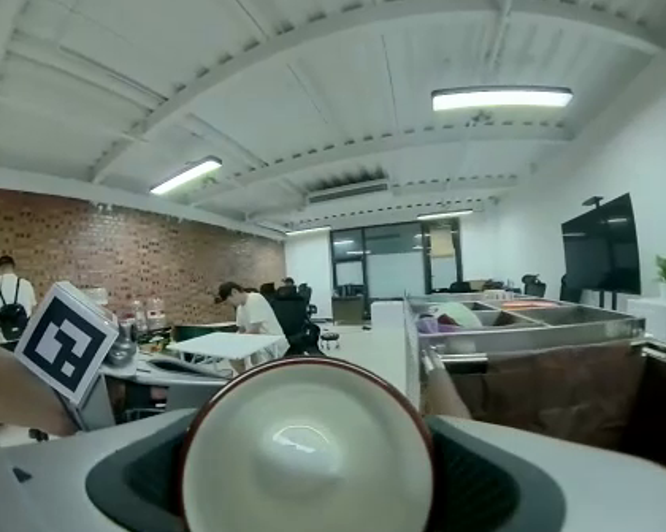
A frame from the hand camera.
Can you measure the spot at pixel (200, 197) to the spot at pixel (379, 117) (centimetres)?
303.8 cm
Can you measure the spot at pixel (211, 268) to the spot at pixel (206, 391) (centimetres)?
462.5 cm
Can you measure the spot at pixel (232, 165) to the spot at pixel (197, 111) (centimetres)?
115.8 cm
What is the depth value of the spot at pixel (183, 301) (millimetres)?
3529 mm
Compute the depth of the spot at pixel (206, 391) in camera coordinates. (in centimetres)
17.6 cm
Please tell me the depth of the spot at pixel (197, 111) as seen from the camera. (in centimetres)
199.2 cm
